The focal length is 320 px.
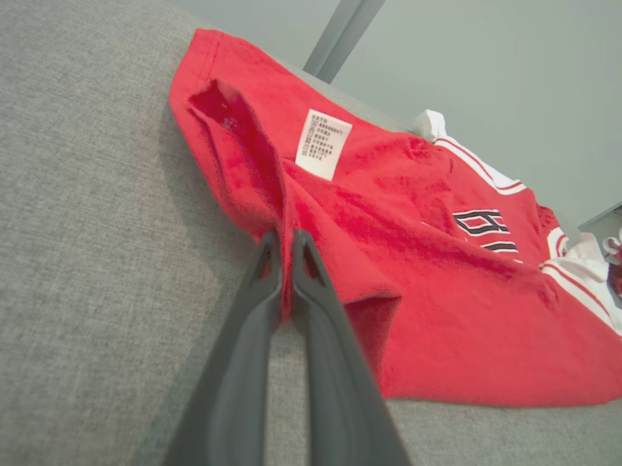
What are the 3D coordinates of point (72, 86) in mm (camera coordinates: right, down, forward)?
(-112, -70, 132)

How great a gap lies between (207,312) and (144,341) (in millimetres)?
23

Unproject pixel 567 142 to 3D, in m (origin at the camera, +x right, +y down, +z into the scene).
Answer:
(0.642, -0.227, 0.821)

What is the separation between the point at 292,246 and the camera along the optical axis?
0.097 metres

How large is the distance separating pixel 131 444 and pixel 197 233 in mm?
73

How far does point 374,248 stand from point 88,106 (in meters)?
0.158

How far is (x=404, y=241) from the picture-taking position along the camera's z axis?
18.5 cm

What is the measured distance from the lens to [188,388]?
0.313 feet

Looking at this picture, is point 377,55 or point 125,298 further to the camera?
point 377,55

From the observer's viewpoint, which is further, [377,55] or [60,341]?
[377,55]

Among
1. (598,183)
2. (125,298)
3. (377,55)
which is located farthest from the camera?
(598,183)

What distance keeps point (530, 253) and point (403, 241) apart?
0.593 ft

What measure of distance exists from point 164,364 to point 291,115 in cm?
17.1

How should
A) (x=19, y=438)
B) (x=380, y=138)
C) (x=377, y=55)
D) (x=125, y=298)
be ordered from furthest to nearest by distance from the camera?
(x=377, y=55)
(x=380, y=138)
(x=125, y=298)
(x=19, y=438)

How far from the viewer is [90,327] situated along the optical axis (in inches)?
3.49

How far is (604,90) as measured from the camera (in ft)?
2.342

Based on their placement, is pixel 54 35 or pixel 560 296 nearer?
pixel 54 35

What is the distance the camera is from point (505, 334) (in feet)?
0.627

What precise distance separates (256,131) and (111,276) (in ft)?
0.290

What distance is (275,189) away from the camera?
128 mm

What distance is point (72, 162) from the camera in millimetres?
112

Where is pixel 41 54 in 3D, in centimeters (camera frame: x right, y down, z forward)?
(-13.1, -8.8, 13.3)

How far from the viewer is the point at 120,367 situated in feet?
0.289
